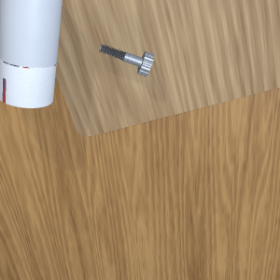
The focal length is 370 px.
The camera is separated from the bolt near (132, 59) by 0.223 meters.
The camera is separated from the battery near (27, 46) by 0.195 meters.
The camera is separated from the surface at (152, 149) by 0.263 meters.
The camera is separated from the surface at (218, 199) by 0.285 meters.
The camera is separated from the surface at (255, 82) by 0.243 meters.
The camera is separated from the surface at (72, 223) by 0.291 meters.
